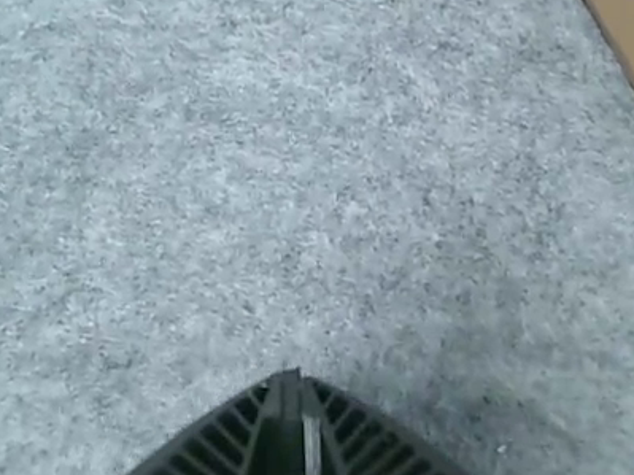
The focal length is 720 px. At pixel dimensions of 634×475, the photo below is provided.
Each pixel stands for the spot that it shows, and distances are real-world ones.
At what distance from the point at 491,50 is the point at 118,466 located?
0.178 m

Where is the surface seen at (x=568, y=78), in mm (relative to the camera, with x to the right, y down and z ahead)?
(86, -54, 245)

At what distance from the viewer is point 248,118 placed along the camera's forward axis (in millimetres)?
220

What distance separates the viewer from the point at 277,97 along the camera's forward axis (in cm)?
22.6

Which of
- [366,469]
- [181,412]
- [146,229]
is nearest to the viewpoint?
[366,469]

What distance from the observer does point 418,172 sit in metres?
0.218

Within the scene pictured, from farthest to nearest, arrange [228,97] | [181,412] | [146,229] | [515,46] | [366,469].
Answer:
[515,46]
[228,97]
[146,229]
[181,412]
[366,469]

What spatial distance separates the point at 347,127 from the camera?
0.733ft

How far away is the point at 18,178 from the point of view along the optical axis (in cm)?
20.1

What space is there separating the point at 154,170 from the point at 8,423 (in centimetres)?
7.8

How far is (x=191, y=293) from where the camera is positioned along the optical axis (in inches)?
7.51

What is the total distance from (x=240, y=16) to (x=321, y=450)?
0.552 feet

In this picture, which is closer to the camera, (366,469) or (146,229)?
(366,469)

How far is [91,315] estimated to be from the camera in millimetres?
185

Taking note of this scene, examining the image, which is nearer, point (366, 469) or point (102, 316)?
point (366, 469)

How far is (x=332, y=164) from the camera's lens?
8.51 inches

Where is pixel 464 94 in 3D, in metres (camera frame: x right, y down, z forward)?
(0.049, -0.047, 0.236)

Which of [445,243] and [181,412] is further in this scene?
[445,243]

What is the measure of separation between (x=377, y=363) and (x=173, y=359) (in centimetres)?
5.2

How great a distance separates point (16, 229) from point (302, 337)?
0.265 feet

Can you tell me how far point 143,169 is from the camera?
20.7 centimetres

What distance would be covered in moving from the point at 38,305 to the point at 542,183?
15.0cm

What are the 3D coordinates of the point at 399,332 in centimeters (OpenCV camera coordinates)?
(2.2, 2.6, 19.2)
